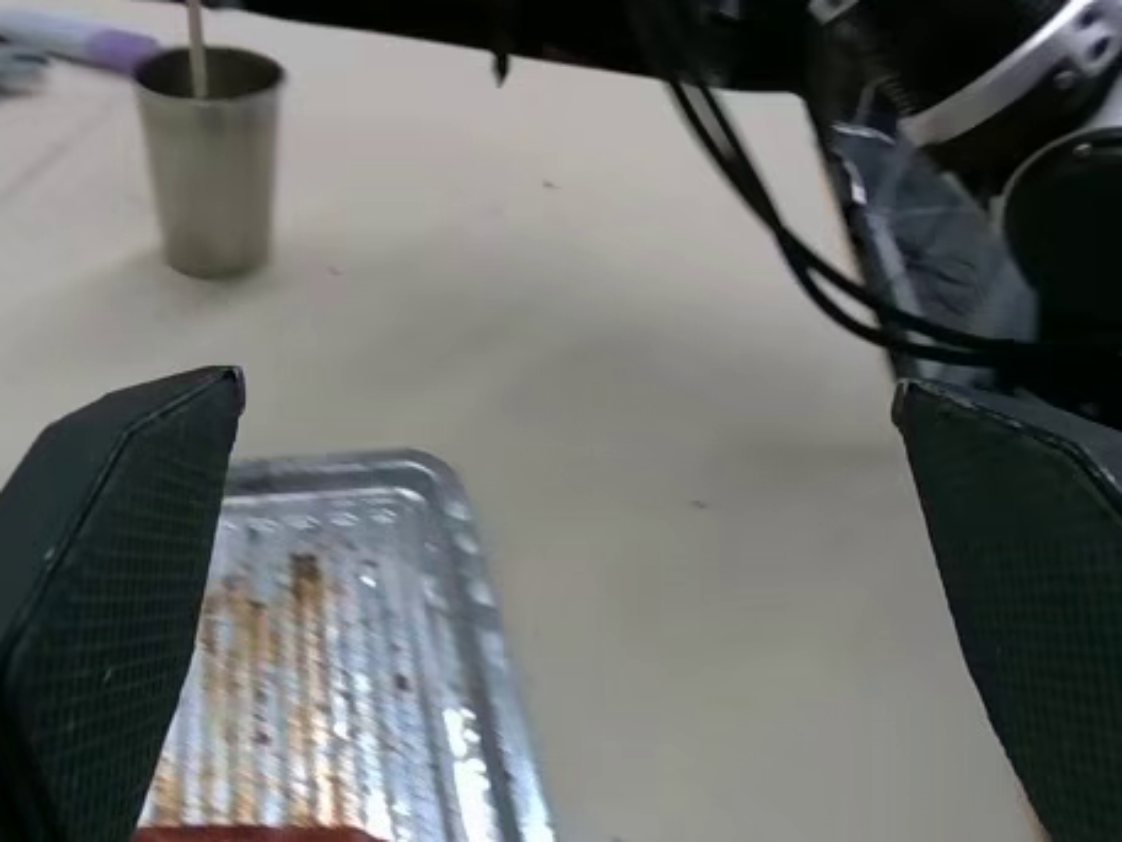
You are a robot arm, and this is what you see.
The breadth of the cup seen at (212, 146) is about 5 cm.
